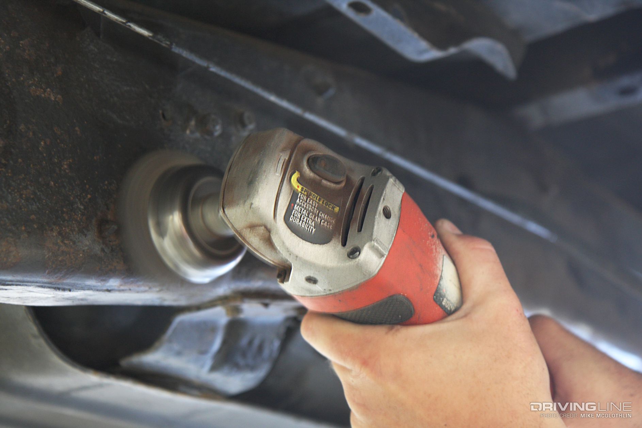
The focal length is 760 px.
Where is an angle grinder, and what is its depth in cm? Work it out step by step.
Pixel: (291, 228)
Edges: (121, 188), (455, 270)
Size in pixels = sqrt((455 - 121)**2 + (270 - 188)**2) = 344 px
Physical size ~ 18.0 cm
Distance from the camera = focal length * physical size / size in pixels = 760 * 18.0 / 344 = 39.8 cm
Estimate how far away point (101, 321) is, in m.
0.500
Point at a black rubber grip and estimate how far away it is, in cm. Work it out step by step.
Pixel: (382, 312)
Edges: (334, 314), (413, 307)
Size in pixels = sqrt((413 - 334)**2 + (314 - 307)**2) = 79 px
Physical size ~ 4.3 cm
Distance from the camera = focal length * physical size / size in pixels = 760 * 4.3 / 79 = 41.4 cm
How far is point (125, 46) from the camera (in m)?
0.427
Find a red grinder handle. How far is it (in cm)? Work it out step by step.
Pixel: (402, 280)
Edges: (341, 317), (445, 252)
Size in pixels = sqrt((445 - 341)**2 + (317 - 252)**2) = 123 px
Physical size ~ 6.6 cm
Distance from the camera = focal length * physical size / size in pixels = 760 * 6.6 / 123 = 40.8 cm
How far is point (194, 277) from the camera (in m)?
0.448
